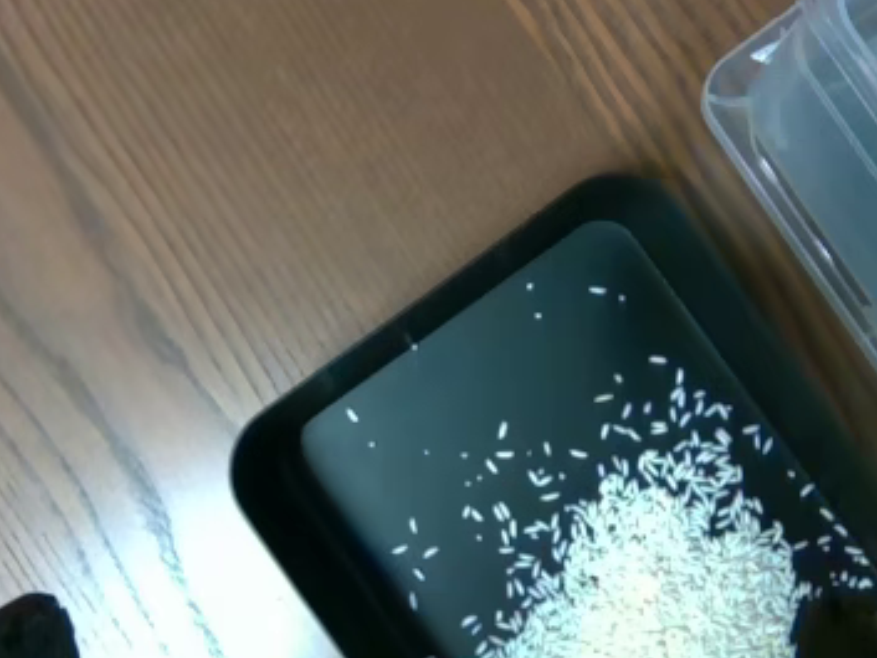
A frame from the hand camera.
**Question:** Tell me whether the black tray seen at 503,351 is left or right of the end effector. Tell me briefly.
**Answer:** Right, that's it.

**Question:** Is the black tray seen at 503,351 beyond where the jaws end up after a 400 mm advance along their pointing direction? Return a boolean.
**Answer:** False

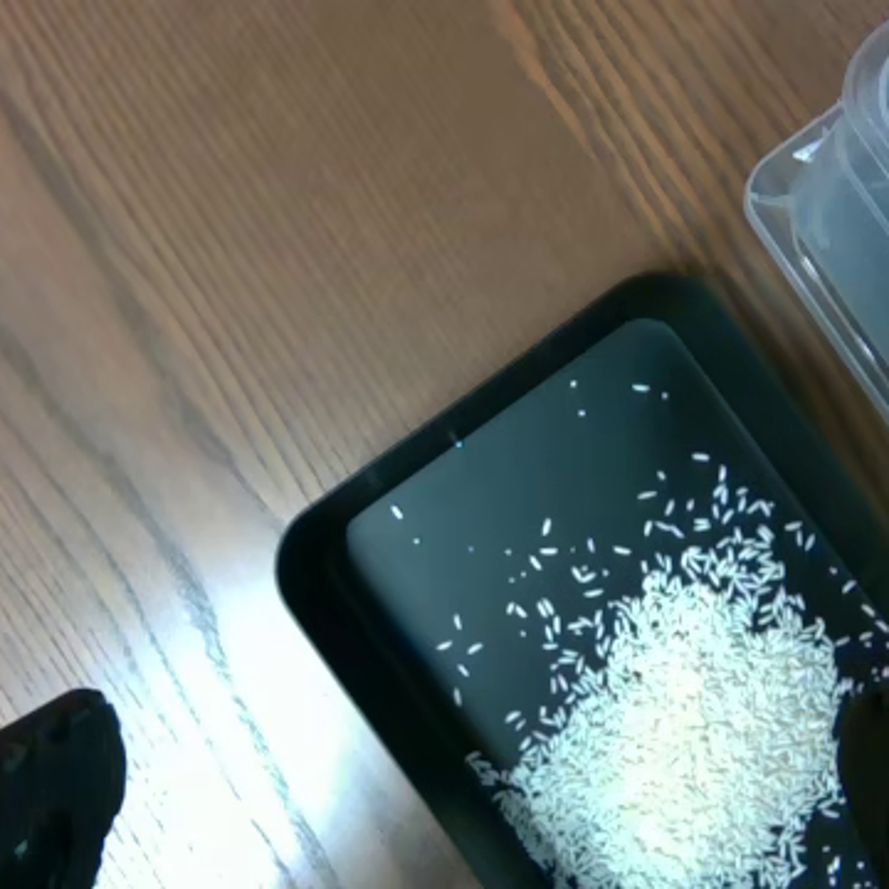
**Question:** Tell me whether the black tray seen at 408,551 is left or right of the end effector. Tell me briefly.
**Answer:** Left, that's it.

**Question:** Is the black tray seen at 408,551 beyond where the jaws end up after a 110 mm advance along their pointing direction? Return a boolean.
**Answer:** True

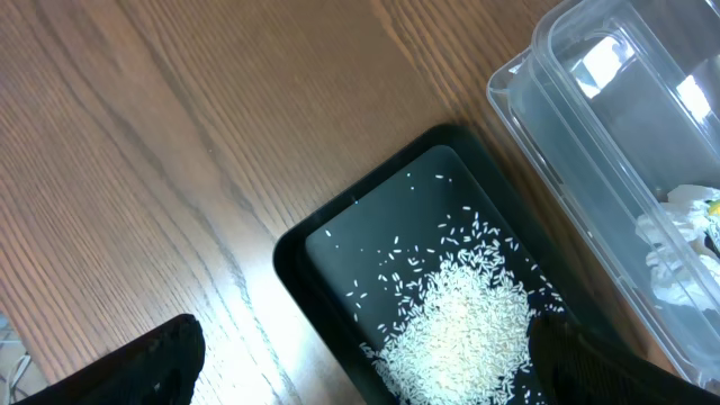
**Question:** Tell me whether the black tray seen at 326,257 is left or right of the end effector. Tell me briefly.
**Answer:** Left, that's it.

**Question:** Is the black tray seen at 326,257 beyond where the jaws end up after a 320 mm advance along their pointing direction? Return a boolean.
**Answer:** False

